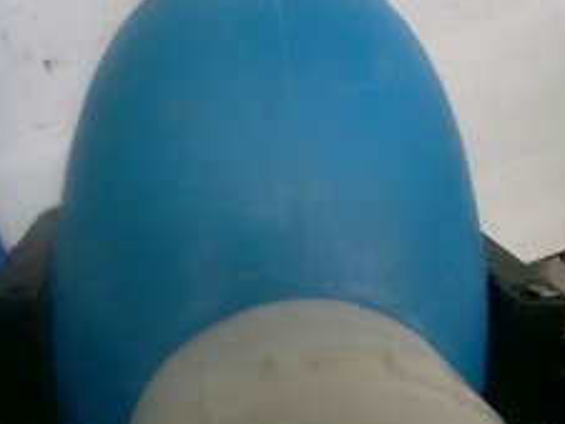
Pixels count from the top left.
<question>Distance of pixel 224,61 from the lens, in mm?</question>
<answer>75 mm.</answer>
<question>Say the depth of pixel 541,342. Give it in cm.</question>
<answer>8.4 cm.</answer>
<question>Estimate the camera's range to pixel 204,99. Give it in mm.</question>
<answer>72 mm.</answer>
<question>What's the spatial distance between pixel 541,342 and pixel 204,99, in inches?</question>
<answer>2.3 in.</answer>
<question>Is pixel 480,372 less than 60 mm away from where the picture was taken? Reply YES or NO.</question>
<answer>NO.</answer>
